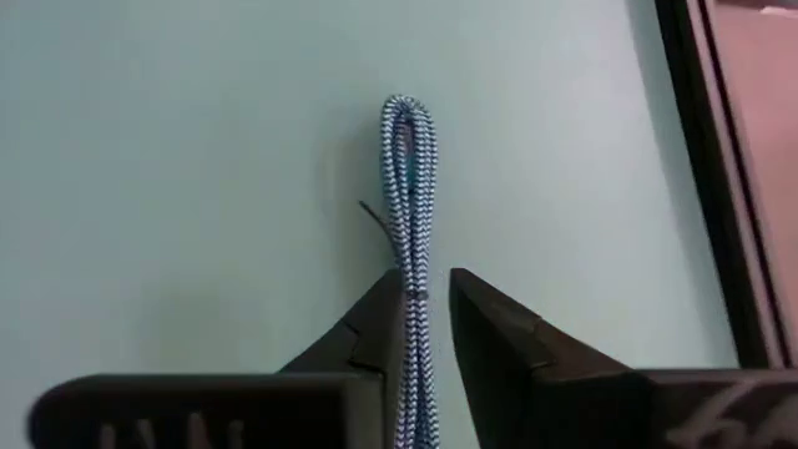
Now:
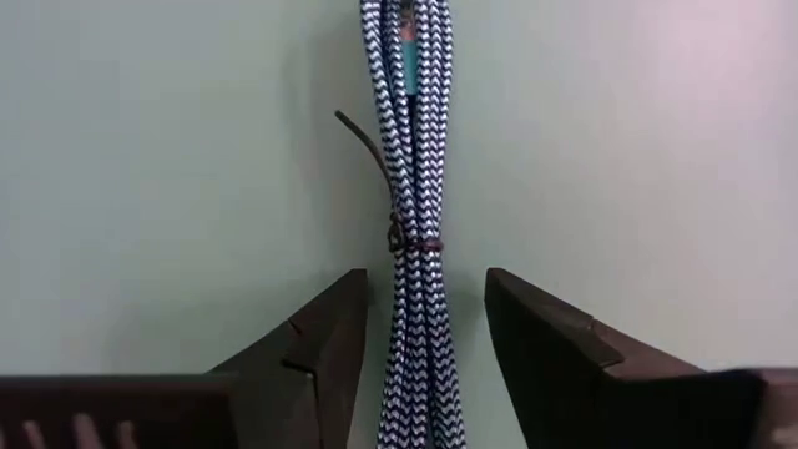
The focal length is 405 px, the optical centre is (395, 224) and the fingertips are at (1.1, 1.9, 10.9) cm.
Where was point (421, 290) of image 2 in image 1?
[416, 325]
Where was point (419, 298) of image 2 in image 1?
[414, 331]
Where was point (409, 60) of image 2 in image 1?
[410, 163]
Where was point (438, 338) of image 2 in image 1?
[425, 358]
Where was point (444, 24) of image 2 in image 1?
[432, 138]
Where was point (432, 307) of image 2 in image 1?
[421, 337]
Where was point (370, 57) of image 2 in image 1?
[386, 162]
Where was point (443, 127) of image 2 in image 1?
[430, 209]
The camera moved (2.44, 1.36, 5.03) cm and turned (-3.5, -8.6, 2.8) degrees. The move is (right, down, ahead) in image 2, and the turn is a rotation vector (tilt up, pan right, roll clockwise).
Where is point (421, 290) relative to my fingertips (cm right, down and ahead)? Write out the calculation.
Match in image 1: (416, 325)
Lens distortion: small
Without the rotation = (416, 325) rotated by (3.5, 8.6, -2.8) degrees = (482, 298)
Parallax in x = 482 - 421 = 61 px
Pixels from centre = 482 - 395 = 87 px
Depth = (focal length · move right - pixels from centre · move ahead) / parallax = (405 · 2.44 - 87 · 5.03) / 61 = (988.2 - 437.61) / 61 = 550.59 / 61 = 9.0 cm
Right of the camera = (x - centre x) · depth / focal length = (421 - 395) · 9.0 / 405 = 0.6 cm
Down from the camera = (y - centre y) · depth / focal length = (290 - 224) · 9.0 / 405 = 1.5 cm
From the fingertips = (right, down, depth) - fingertips = (0.6, 1.5, 9.0) - (1.1, 1.9, 10.9) = (-0.5, -0.4, -1.9) cm
Is that point where the fingertips would close? maybe
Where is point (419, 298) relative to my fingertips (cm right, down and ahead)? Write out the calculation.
Match in image 1: (414, 331)
Lens distortion: small
Without the rotation = (414, 331) rotated by (3.5, 8.6, -2.8) degrees = (480, 304)
Parallax in x = 480 - 419 = 61 px
Pixels from centre = 480 - 395 = 85 px
Depth = (focal length · move right - pixels from centre · move ahead) / parallax = (405 · 2.44 - 85 · 5.03) / 61 = (988.2 - 427.55) / 61 = 560.65 / 61 = 9.2 cm
Right of the camera = (x - centre x) · depth / focal length = (419 - 395) · 9.2 / 405 = 0.5 cm
Down from the camera = (y - centre y) · depth / focal length = (298 - 224) · 9.2 / 405 = 1.7 cm
From the fingertips = (right, down, depth) - fingertips = (0.5, 1.7, 9.2) - (1.1, 1.9, 10.9) = (-0.6, -0.2, -1.7) cm
Is that point where the fingertips would close? yes
